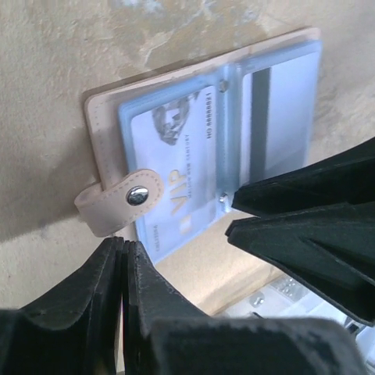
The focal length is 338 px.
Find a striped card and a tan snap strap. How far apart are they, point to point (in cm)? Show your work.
Striped card: at (284, 102), depth ≈ 19.2 cm
Tan snap strap: at (121, 201), depth ≈ 14.3 cm
Offset in the image plane ≈ 10.6 cm
Depth offset = 19.2 - 14.3 = 4.9 cm
Straight-line distance = sqrt(offset in the image plane^2 + depth offset^2) = sqrt(10.6^2 + 4.9^2) = 11.7 cm
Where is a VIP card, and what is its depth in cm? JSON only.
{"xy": [172, 164], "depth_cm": 17.0}
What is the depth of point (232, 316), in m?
0.287
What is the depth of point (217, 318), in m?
0.033
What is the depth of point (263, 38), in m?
0.188
